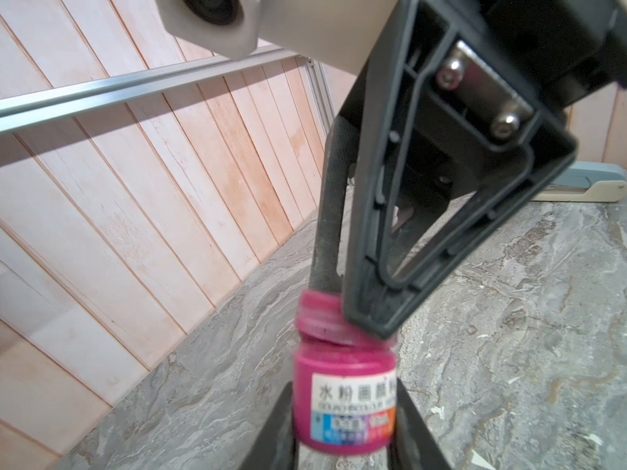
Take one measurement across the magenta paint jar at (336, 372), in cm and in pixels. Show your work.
Actual span ≈ 2.8 cm
Edge pixels: (294, 371), (395, 374)
Apparent span = √((395 - 294)² + (374 - 371)²) = 101 px
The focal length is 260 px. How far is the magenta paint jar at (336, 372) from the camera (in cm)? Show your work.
Depth = focal length · actual span / apparent span = 260 · 2.8 / 101 = 7.2 cm
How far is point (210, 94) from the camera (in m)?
0.520
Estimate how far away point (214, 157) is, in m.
0.535
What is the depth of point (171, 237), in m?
0.482
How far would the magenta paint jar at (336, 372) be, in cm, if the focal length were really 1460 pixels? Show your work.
Depth = focal length · actual span / apparent span = 1460 · 2.8 / 101 = 40.5 cm
